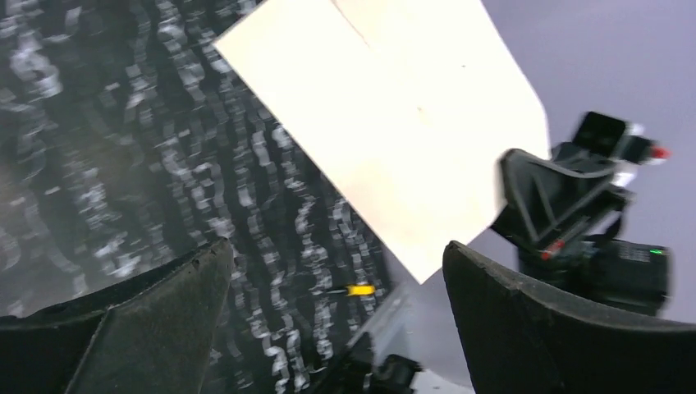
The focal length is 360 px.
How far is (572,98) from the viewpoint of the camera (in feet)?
1.946

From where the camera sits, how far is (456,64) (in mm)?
215

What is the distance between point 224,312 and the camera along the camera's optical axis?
1.553 ft

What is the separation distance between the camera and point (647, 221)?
58.6 centimetres

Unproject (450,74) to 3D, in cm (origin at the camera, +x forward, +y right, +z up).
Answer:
(21.6, 6.6, 7.7)

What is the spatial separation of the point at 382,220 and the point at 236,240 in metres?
0.318

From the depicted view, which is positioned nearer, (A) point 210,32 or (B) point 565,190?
(B) point 565,190

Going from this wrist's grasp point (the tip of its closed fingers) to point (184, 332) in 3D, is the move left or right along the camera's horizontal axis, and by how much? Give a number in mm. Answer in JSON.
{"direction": "left", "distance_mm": 44}

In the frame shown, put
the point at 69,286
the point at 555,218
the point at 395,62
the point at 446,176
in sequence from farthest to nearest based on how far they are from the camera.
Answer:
the point at 69,286, the point at 555,218, the point at 446,176, the point at 395,62

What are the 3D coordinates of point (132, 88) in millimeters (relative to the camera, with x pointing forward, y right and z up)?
(396, -235, 126)

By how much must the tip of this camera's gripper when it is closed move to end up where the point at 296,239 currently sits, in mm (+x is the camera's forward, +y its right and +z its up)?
(449, -73, -48)

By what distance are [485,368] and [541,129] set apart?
0.197 meters

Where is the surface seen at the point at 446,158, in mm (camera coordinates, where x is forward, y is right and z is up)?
(233, 69, 27)

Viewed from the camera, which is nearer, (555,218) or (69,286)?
(555,218)

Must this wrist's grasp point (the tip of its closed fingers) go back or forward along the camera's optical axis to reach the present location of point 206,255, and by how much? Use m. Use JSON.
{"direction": "back", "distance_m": 0.029}

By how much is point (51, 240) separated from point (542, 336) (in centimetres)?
40.2

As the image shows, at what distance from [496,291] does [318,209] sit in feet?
1.839

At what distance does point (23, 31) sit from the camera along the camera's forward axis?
12.64 inches

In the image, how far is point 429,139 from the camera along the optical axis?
0.741 ft

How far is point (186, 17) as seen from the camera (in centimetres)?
45.7

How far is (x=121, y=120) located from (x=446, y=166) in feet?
1.145

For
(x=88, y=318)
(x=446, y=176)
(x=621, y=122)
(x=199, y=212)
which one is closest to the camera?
(x=88, y=318)

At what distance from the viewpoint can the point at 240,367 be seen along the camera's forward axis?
48.7 cm

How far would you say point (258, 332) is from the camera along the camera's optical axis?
1.695 feet

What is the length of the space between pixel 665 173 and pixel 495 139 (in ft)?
1.712

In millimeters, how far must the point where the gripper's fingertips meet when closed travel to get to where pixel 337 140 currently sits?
83

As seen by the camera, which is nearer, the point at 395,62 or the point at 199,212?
the point at 395,62
